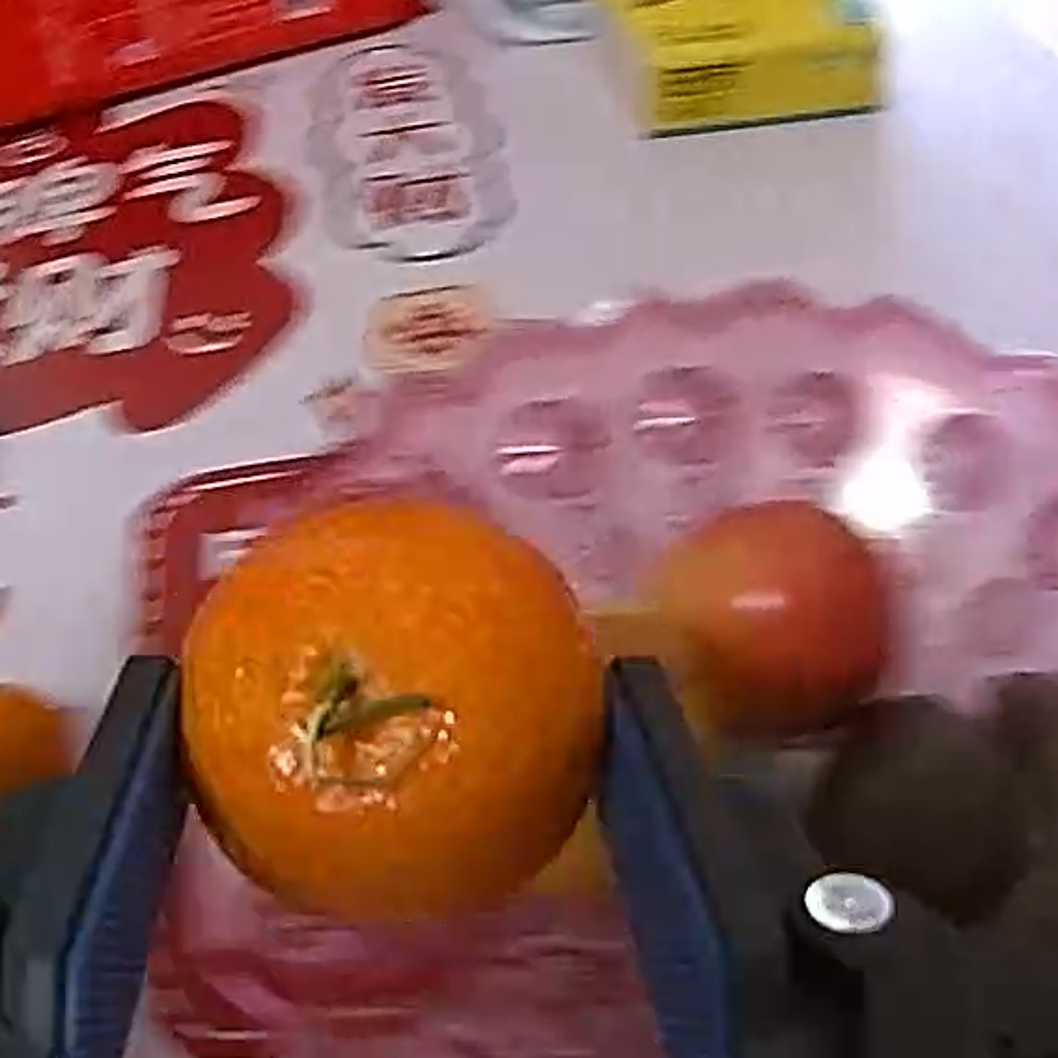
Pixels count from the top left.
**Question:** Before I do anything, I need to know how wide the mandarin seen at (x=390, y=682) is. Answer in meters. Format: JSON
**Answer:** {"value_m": 0.041}

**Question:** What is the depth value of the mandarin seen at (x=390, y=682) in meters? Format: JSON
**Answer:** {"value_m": 0.102}

